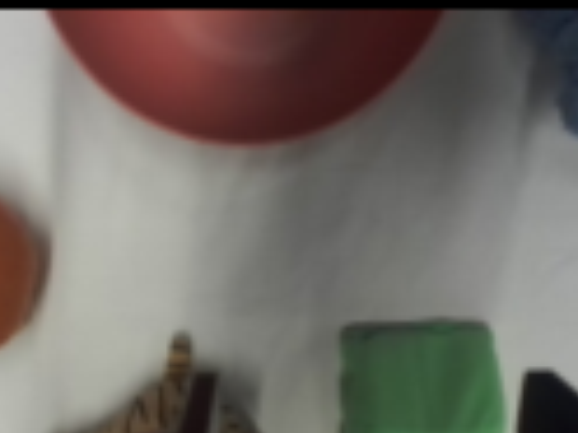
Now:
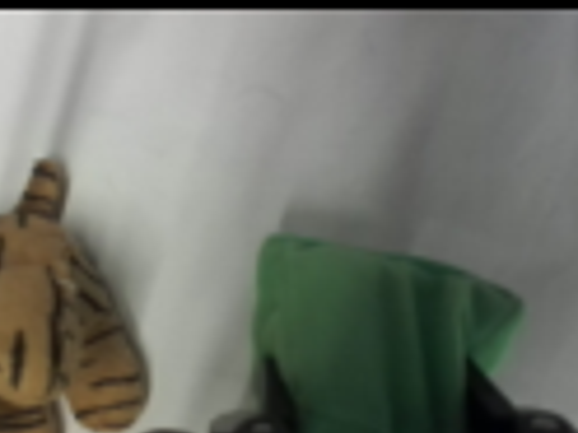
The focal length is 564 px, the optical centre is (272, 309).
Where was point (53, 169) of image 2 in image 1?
[181, 343]
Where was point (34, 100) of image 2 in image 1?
[157, 297]
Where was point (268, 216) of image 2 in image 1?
[327, 335]
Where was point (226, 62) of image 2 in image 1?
[278, 246]
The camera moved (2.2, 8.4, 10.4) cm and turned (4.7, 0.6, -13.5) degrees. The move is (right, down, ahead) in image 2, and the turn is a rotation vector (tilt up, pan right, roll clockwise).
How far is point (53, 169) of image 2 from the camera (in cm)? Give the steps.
Same point in image 1: (181, 343)
Lens distortion: small
Without the rotation = (181, 343) rotated by (-4.7, -0.6, 13.5) degrees = (163, 366)
Disparity in y = 366 − 169 = 197 px
Pixels from centre = 366 − 309 = 57 px
Depth = (focal length × move down − pixels from centre × move ahead) / disparity = (564 × 8.4 − 57 × 10.4) / 197 = (4737.6 − 592.8) / 197 = 4144.8 / 197 = 21.0 cm
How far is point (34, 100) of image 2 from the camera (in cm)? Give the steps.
Same point in image 1: (157, 297)
Lens distortion: small
Without the rotation = (157, 297) rotated by (-4.7, -0.6, 13.5) degrees = (151, 316)
Disparity in y = 316 − 100 = 216 px
Pixels from centre = 316 − 309 = 7 px
Depth = (focal length × move down − pixels from centre × move ahead) / disparity = (564 × 8.4 − 7 × 10.4) / 216 = (4737.6 − 72.8) / 216 = 4664.8 / 216 = 21.6 cm
